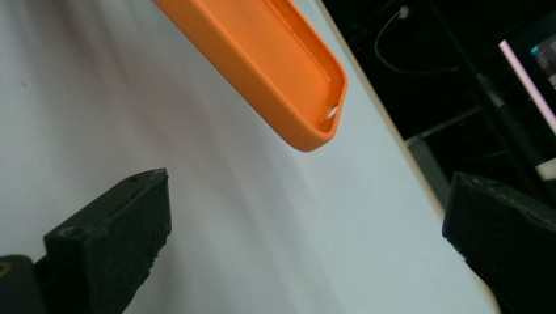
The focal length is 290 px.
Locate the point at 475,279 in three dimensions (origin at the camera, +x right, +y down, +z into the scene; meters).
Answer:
(0.257, 0.160, 0.367)

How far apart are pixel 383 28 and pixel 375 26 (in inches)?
2.06

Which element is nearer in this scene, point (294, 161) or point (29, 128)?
point (29, 128)

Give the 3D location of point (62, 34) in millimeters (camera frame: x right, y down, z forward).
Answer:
(-108, -61, 142)

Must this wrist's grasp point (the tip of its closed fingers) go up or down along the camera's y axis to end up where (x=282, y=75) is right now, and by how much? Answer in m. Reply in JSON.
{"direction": "up", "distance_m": 0.042}

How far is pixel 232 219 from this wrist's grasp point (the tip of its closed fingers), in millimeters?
67

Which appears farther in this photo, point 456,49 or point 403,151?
point 456,49

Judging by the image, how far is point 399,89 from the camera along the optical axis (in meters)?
1.529

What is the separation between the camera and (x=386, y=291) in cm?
23.0

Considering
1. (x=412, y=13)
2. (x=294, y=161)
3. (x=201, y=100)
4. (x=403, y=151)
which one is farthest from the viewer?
(x=412, y=13)

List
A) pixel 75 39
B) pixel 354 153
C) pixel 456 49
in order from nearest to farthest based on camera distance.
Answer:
pixel 75 39 → pixel 354 153 → pixel 456 49

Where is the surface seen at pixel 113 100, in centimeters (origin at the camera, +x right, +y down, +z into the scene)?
(-8.4, -2.9, 14.5)

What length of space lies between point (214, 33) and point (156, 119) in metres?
0.085

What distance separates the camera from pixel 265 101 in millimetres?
95

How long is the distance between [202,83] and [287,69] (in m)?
0.086

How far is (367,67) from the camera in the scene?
161.5 centimetres

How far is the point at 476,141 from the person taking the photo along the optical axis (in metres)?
1.451

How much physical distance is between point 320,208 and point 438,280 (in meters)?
0.182

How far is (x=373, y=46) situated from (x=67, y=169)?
1697 millimetres

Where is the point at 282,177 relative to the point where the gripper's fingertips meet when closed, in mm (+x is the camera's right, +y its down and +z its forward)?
(-5, 8, 94)

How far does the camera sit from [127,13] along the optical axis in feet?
0.574

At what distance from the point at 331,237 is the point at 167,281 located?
12.5cm

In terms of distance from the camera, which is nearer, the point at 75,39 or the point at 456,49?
the point at 75,39

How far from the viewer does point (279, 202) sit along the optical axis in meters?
0.194

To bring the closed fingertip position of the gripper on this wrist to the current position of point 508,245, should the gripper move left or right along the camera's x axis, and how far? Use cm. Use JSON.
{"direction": "right", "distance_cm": 4.6}

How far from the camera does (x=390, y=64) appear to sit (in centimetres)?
151.4

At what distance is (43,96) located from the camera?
0.407ft
